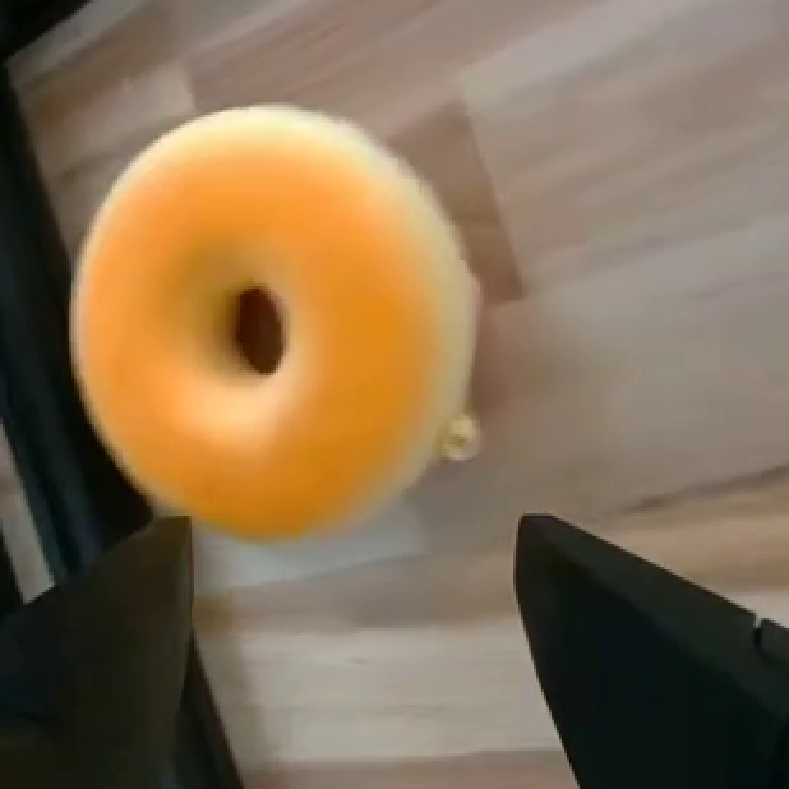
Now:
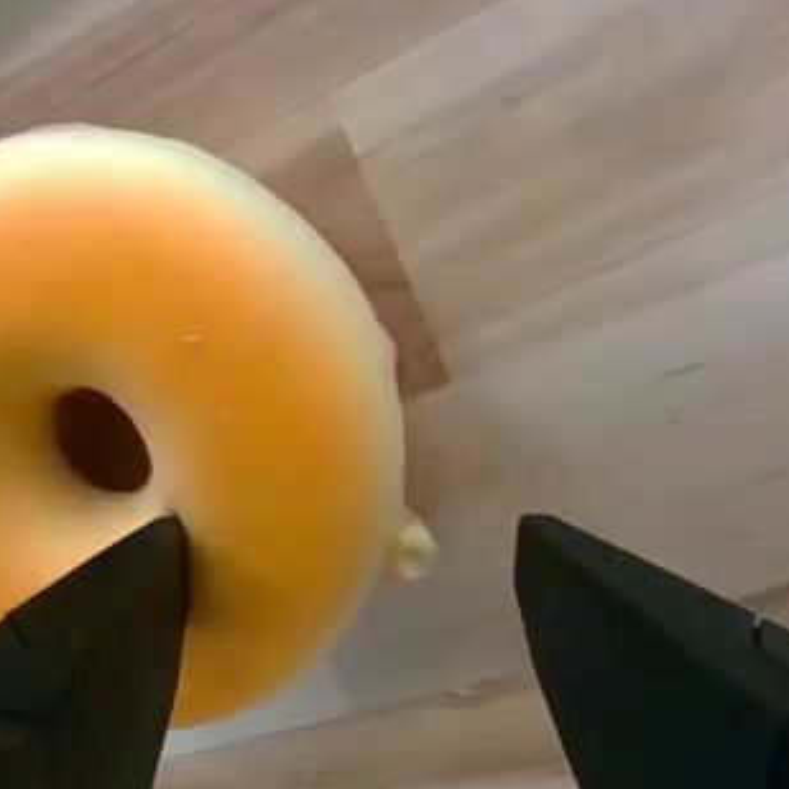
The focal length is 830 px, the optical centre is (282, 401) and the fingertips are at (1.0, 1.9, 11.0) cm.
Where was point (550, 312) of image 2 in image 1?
[608, 245]
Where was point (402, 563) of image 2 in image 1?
[451, 448]
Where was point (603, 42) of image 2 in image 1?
[675, 35]
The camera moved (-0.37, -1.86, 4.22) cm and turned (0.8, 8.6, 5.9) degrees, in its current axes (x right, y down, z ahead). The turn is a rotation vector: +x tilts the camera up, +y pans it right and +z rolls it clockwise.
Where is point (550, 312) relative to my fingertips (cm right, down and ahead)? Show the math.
Same point in image 1: (608, 245)
Lens distortion: small
Without the rotation = (608, 245) rotated by (-0.8, -8.6, -5.9) degrees = (455, 239)
Shift in x = 455 - 550 = -95 px
Pixels from centre = 455 - 282 = 173 px
Depth = (focal length × move right - pixels from centre × move ahead) / shift = (830 × (-0.37) - 173 × 4.22) / (-95) = (-307.1 - 730.06) / (-95) = -1037.16 / (-95) = 10.9 cm
Right of the camera = (x - centre x) × depth / focal length = (550 - 282) × 10.9 / 830 = 3.5 cm
Down from the camera = (y - centre y) × depth / focal length = (312 - 401) × 10.9 / 830 = -1.2 cm
Offset = (right, down, depth) - fingertips = (3.5, -1.2, 10.9) - (1.0, 1.9, 11.0) = (2.5, -3.1, -0.1) cm
Is that point where the fingertips would close? no
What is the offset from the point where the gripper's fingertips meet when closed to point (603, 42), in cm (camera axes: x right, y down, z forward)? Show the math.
Same point in image 1: (675, 35)
Lens distortion: small
Without the rotation = (675, 35) rotated by (-0.8, -8.6, -5.9) degrees = (494, 38)
Shift in x = 494 - 603 = -109 px
Pixels from centre = 494 - 282 = 212 px
Depth = (focal length × move right - pixels from centre × move ahead) / shift = (830 × (-0.37) - 212 × 4.22) / (-109) = (-307.1 - 894.64) / (-109) = -1201.74 / (-109) = 11.0 cm
Right of the camera = (x - centre x) × depth / focal length = (603 - 282) × 11.0 / 830 = 4.3 cm
Down from the camera = (y - centre y) × depth / focal length = (42 - 401) × 11.0 / 830 = -4.8 cm
Offset = (right, down, depth) - fingertips = (4.3, -4.8, 11.0) - (1.0, 1.9, 11.0) = (3.3, -6.7, 0.0) cm
Is that point where the fingertips would close? no
